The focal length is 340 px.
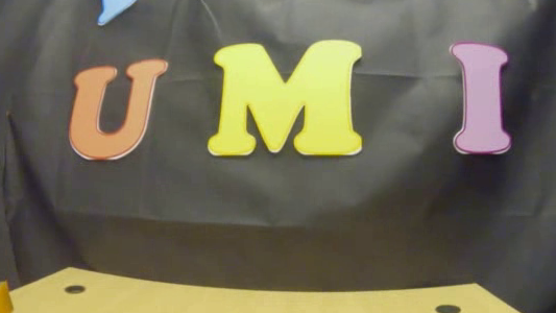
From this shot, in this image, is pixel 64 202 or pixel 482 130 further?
pixel 64 202

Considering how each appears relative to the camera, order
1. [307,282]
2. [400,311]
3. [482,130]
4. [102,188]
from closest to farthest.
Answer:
[400,311] → [482,130] → [307,282] → [102,188]

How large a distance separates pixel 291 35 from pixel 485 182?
61.2cm

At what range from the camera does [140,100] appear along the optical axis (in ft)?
2.715

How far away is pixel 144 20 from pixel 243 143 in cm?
55.7

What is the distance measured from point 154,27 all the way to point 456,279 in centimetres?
111.0

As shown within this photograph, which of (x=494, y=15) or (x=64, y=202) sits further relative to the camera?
(x=64, y=202)

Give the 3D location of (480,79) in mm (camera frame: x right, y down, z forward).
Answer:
(456, -218, 654)

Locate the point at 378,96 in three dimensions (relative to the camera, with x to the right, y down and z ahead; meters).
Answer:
(0.223, -0.159, 0.727)

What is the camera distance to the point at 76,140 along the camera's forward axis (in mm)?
838

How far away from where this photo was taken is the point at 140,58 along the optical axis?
85.1cm

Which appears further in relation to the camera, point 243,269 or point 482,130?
point 243,269

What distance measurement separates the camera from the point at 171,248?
76.0 centimetres

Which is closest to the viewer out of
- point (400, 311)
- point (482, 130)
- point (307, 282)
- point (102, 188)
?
point (400, 311)

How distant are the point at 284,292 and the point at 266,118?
1.486ft

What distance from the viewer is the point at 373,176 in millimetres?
700

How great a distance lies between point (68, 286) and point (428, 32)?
1.162m

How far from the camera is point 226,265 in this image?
0.742 metres

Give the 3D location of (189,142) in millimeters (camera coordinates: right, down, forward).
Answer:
(-216, -41, 789)

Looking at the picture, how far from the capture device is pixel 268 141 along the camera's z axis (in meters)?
0.760

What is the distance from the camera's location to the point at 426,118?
2.248 ft

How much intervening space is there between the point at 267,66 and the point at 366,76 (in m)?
0.238

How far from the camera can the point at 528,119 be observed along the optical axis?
2.066 ft
